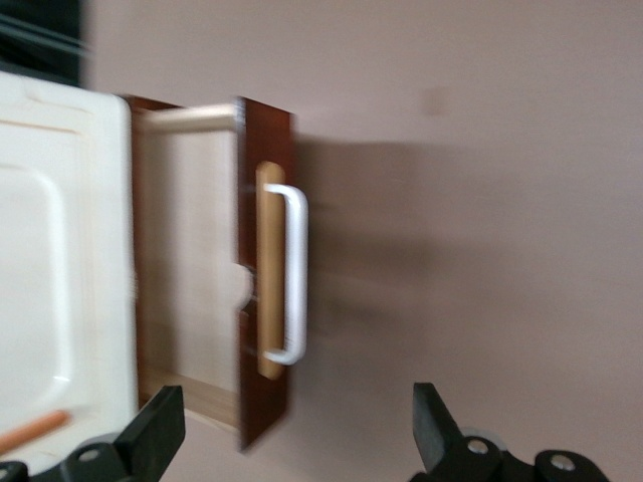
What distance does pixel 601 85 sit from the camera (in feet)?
1.119

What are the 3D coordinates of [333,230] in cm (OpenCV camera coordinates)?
(1.1, -2.0, 49.8)

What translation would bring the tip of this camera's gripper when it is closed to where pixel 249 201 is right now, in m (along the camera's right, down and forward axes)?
(-0.056, -0.094, 0.194)

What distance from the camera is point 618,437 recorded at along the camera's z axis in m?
0.371

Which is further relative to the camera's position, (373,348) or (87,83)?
(87,83)

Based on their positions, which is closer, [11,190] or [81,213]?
[11,190]

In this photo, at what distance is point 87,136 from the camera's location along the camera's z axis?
344 mm

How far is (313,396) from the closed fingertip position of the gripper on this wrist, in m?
0.420

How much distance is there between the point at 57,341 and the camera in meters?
0.347

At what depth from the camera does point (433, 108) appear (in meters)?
0.415

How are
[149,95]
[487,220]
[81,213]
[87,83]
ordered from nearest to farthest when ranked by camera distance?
[81,213], [487,220], [149,95], [87,83]

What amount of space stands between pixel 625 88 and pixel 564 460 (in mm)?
364

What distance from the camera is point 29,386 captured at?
33.5 centimetres

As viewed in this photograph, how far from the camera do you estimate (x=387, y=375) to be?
19.18 inches

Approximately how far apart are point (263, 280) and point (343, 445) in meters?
0.301

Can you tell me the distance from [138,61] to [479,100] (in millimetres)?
550

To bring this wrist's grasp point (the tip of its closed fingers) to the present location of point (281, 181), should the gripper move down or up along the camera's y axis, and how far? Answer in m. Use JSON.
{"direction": "up", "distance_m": 0.119}

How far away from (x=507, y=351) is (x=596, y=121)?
0.239 metres

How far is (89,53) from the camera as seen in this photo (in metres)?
0.702

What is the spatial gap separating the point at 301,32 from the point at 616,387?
20.25 inches

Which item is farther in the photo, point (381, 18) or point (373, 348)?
point (373, 348)

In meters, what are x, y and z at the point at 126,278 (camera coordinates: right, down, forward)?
(-0.201, 0.033, 0.394)

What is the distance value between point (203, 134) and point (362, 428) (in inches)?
16.57

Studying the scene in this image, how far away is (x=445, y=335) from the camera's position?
44.3cm

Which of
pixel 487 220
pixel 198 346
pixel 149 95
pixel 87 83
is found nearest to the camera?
pixel 487 220

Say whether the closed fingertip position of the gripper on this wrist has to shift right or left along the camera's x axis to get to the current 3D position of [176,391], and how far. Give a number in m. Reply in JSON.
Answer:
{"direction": "left", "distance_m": 0.042}

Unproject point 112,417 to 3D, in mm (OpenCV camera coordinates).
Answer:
(-222, 178, 404)
